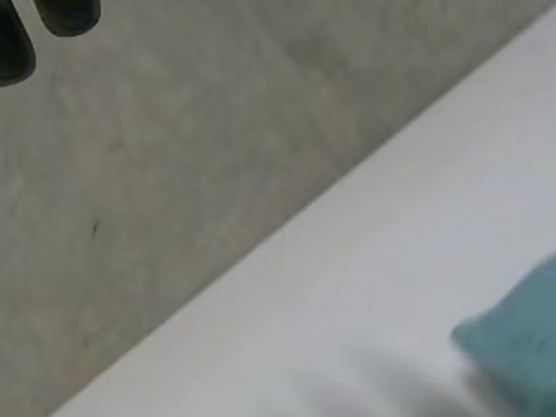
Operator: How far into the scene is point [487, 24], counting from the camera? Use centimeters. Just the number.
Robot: 67.5
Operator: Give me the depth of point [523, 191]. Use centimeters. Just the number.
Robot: 43.6
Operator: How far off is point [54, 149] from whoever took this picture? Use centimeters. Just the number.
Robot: 58.4
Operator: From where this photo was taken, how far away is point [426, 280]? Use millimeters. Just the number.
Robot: 414
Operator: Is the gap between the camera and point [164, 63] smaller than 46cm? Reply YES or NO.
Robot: NO
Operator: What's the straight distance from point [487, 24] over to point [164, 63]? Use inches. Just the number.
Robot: 11.9
